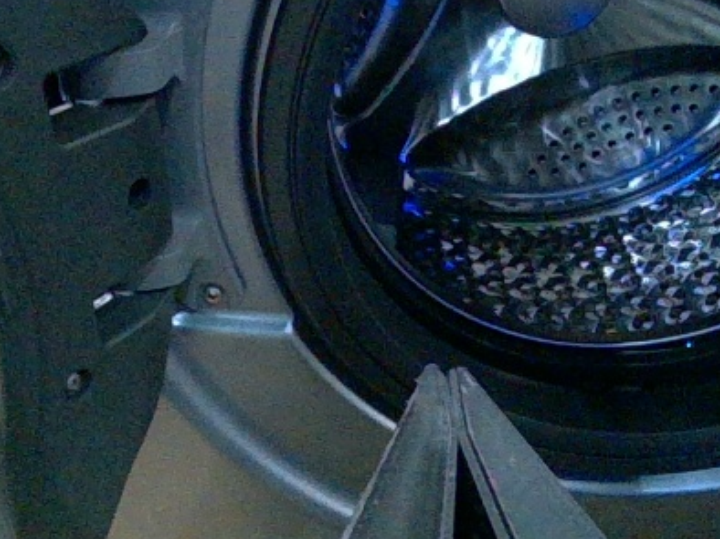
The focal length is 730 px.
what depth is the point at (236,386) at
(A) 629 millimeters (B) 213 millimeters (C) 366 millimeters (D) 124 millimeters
C
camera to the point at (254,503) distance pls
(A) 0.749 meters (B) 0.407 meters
B
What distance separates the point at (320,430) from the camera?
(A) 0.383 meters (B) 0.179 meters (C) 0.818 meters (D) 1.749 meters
A
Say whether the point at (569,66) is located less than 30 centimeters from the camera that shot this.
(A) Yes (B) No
B
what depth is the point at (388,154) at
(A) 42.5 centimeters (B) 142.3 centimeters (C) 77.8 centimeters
C
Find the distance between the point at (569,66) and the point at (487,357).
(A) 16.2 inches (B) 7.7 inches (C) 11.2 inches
A
